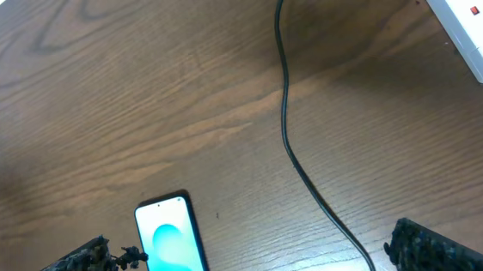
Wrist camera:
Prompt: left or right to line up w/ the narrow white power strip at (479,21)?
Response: Right.

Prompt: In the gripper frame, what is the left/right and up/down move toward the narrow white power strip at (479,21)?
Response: Right: 0.193 meters, up: 0.075 meters.

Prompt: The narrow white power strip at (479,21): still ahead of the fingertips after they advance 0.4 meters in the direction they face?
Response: No.

